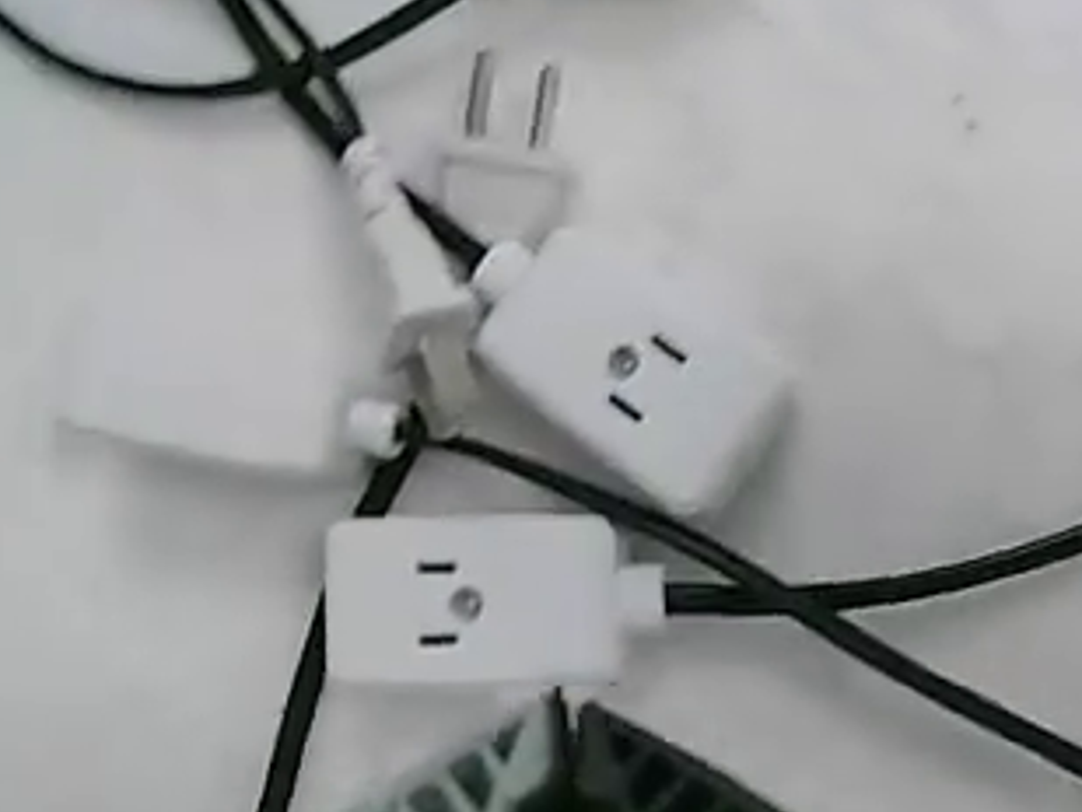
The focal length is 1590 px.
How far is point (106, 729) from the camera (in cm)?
27.3
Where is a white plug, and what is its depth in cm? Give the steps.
Location: (467, 600)
Endpoints: (327, 600), (660, 600)
Size in the image = 660 - 327 = 333 px
True size ≈ 5.3 cm
Depth = focal length * true size / size in the image = 1590 * 5.3 / 333 = 25.3 cm
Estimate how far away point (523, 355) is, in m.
0.24
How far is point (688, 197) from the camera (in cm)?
25.5
